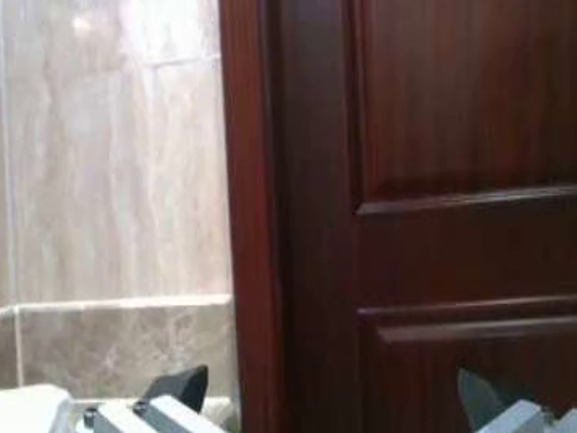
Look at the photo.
Depth reading at the point at 450,361, in mm? Answer in a sentence.

The picture puts the point at 450,361 at a depth of 842mm.

Range to the point at 513,332, in mm? Answer in a sentence.

The point at 513,332 lies at roughly 828mm from the camera.

depth from camera for the point at 88,281
(in mm) Answer in a sentence.

Relative to the camera, the point at 88,281 sits at a depth of 830mm.

How far does the point at 315,70 lie from the point of view of this shot, in mm? Answer in a sentence.

From where the picture was taken, the point at 315,70 is about 873mm away.

Depth reading at the point at 416,170, in mm? Answer in a sentence.

In this image, the depth of the point at 416,170 is roughly 850mm.

Can you tell if the point at 230,110 is more than 1000mm away from the camera?

No

At what distance from the camera does the point at 416,422 appear, in mm? Answer in a sentence.

The range from the camera to the point at 416,422 is 855mm.

If you measured straight from the point at 450,361 to the point at 315,70 with a ruler, what would you get, in mm? Answer in a sentence.

The vector from the point at 450,361 to the point at 315,70 has a length of 419mm.

